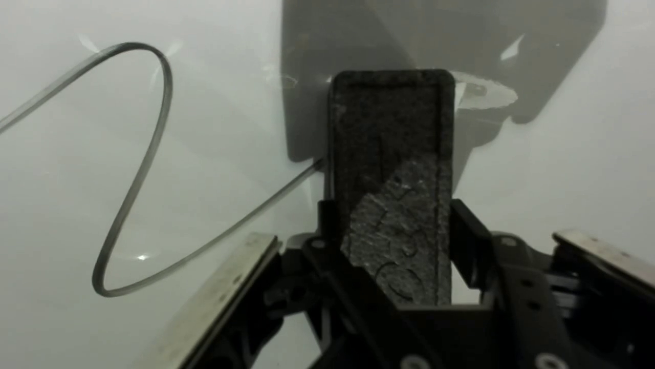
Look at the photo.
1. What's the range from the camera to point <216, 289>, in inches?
4 in
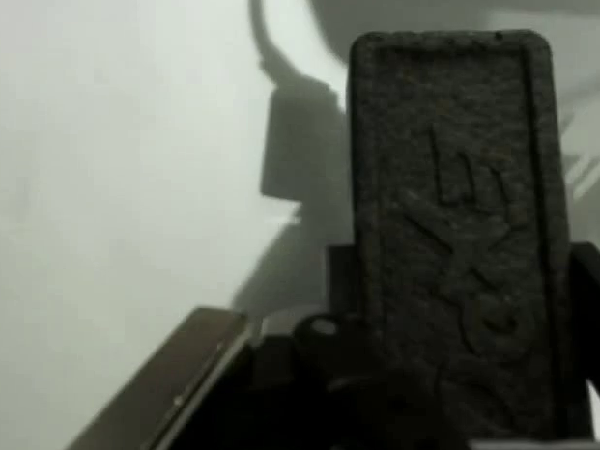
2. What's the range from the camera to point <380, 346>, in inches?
6 in
